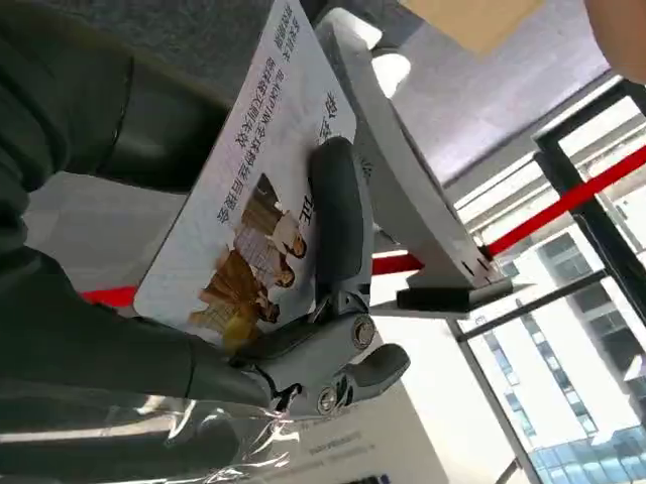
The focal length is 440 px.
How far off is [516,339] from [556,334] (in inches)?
13.03

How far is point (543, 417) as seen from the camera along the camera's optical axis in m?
3.52

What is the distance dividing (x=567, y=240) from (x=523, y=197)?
0.51 metres

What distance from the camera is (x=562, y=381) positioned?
343.5 cm

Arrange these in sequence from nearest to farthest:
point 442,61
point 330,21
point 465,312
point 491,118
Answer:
point 465,312 < point 330,21 < point 442,61 < point 491,118

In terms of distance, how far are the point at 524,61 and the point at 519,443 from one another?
3008 mm

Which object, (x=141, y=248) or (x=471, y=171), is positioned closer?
(x=141, y=248)

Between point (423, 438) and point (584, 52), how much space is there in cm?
261.0

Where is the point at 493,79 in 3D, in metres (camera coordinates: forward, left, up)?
(2.336, -0.919, 0.881)

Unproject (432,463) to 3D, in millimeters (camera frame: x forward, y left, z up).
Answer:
(2883, -735, -1486)

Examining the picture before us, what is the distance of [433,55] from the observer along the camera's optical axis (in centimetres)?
191.3

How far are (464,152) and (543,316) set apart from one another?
155.1 cm

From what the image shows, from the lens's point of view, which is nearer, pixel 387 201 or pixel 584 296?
pixel 387 201

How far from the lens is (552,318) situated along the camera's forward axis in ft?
11.48

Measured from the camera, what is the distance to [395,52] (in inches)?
68.56

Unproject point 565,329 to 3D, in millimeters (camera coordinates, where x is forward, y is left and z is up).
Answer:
(3428, -1942, -699)

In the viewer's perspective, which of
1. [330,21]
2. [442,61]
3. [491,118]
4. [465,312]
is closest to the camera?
[465,312]

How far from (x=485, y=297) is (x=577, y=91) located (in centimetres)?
250.4

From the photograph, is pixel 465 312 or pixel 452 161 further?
pixel 452 161

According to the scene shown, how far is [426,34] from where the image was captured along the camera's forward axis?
1.76 metres

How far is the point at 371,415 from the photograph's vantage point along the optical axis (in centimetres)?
320.1

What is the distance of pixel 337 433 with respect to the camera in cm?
340.1

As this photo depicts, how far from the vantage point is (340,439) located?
133.04 inches
